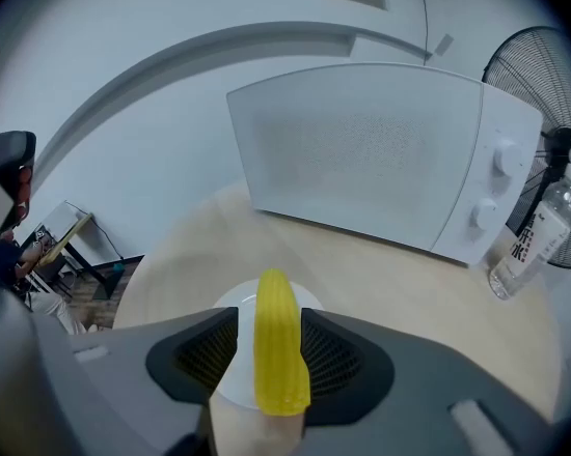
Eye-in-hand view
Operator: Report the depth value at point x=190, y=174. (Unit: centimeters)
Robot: 97.6cm
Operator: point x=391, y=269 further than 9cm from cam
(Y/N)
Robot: Y
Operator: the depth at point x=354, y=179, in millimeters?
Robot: 212mm
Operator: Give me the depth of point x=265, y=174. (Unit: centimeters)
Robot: 28.4cm
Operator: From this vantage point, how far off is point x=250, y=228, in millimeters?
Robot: 330mm
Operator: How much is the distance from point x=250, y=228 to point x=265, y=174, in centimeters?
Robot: 11.7cm
